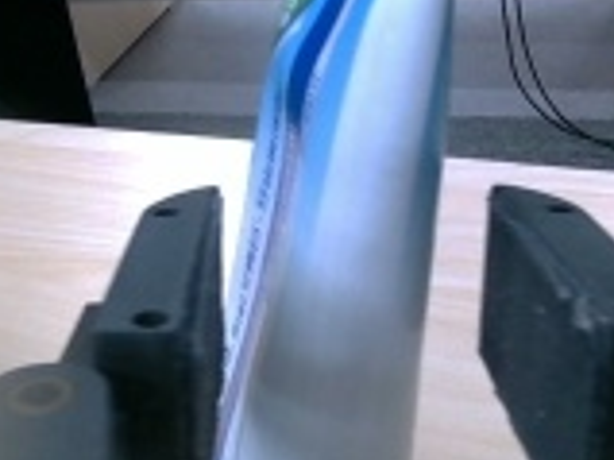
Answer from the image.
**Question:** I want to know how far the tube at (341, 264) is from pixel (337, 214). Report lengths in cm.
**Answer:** 0.6 cm.

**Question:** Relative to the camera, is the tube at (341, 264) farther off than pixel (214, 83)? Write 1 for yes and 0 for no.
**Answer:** 0

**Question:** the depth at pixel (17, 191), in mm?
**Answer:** 441 mm.

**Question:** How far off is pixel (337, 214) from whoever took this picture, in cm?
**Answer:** 10.1 cm.

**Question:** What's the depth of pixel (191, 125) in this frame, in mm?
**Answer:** 1720 mm.

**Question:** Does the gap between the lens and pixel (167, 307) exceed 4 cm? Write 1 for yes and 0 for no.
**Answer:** 1

